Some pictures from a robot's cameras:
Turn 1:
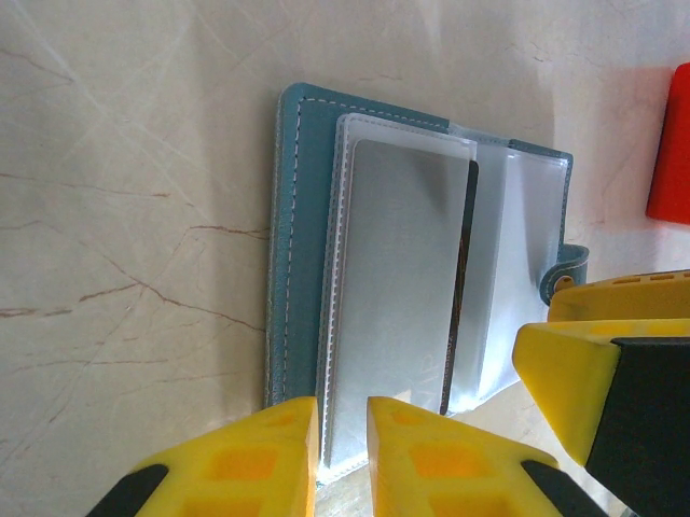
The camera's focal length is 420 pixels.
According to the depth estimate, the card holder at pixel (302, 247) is 97 mm from the camera.
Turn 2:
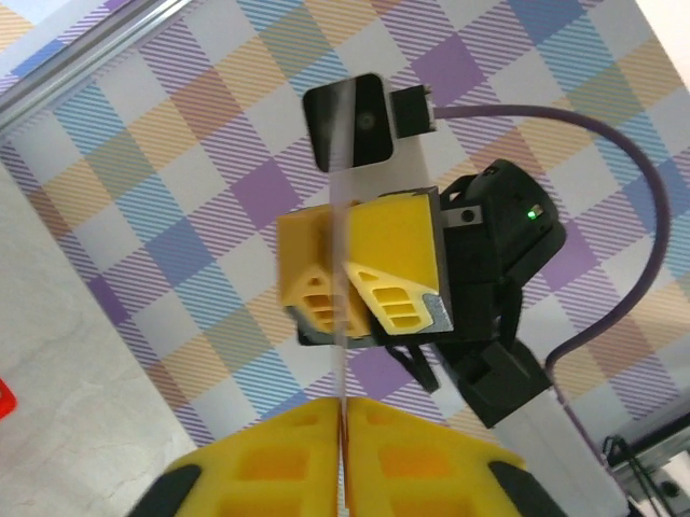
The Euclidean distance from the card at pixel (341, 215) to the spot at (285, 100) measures 623 mm.
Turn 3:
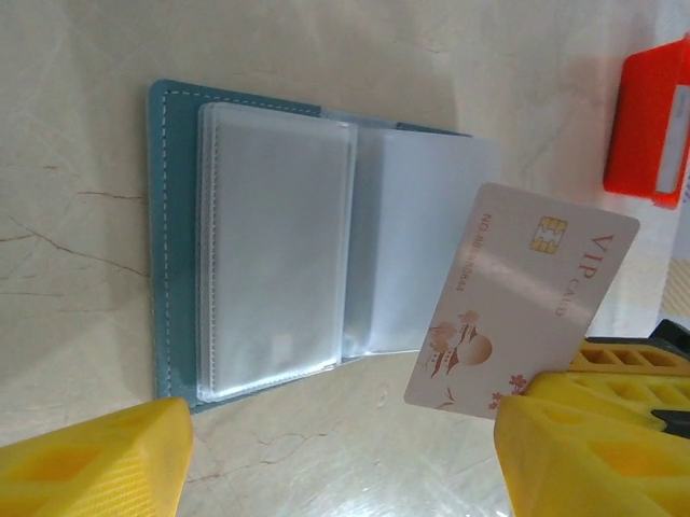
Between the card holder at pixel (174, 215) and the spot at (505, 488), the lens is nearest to the card holder at pixel (174, 215).
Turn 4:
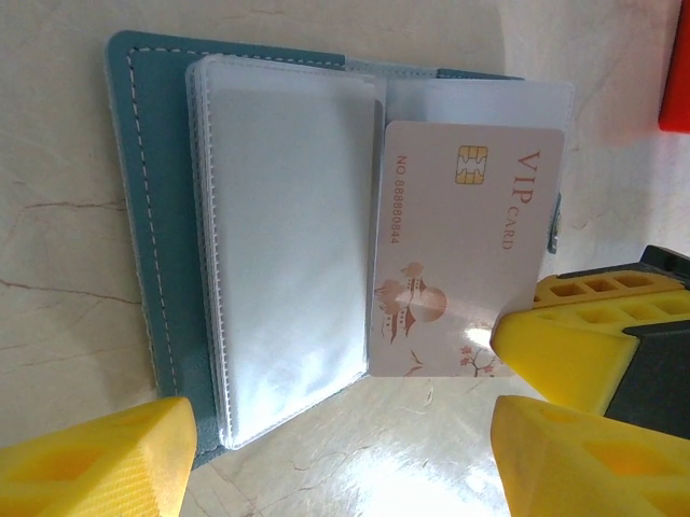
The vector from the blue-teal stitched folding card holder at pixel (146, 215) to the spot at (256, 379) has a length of 50 mm.
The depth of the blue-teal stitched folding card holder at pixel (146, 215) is 89 mm.
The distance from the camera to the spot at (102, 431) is 74 mm.
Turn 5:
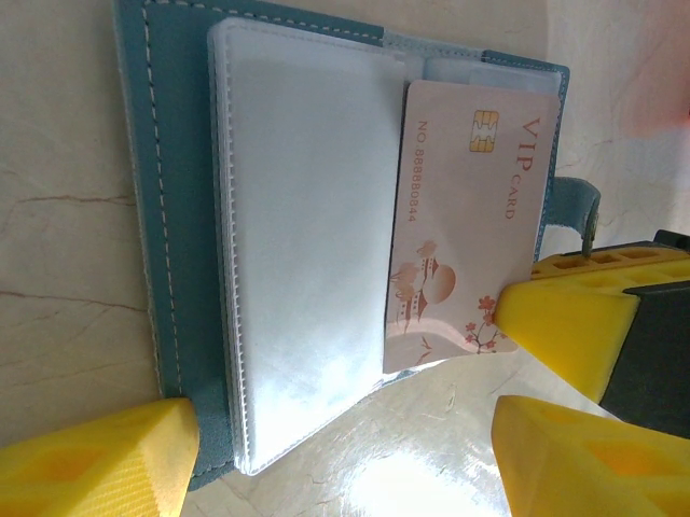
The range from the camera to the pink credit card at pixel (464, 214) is 122 mm.
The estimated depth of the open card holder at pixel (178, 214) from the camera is 77 mm.
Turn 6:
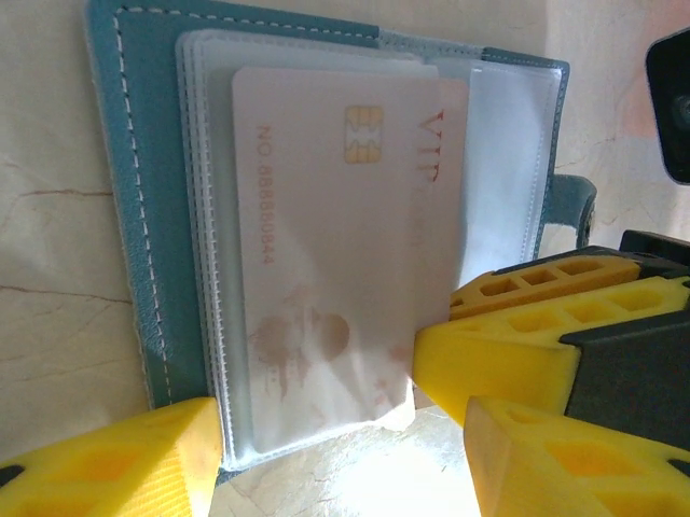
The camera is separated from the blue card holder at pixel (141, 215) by 75 mm.
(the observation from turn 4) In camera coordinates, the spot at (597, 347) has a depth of 124 mm.
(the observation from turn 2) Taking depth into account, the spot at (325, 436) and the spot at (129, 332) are 746 mm apart.
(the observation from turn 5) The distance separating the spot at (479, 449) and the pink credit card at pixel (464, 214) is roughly 141 mm.
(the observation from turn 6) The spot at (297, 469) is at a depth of 124 mm.
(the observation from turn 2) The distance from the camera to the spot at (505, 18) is 669 mm.
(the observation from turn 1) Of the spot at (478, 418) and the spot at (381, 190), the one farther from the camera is the spot at (478, 418).
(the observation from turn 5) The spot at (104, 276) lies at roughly 77 mm from the camera.
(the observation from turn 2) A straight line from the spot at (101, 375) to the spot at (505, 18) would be 800 mm long.
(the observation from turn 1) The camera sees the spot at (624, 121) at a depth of 254 mm.
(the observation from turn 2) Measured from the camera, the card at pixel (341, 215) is 125 mm away.
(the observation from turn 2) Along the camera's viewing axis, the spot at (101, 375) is 556 mm out.
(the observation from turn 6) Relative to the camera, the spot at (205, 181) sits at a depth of 77 mm.
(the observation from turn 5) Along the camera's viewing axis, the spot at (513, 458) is 83 mm out.
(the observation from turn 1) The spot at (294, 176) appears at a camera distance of 92 mm.
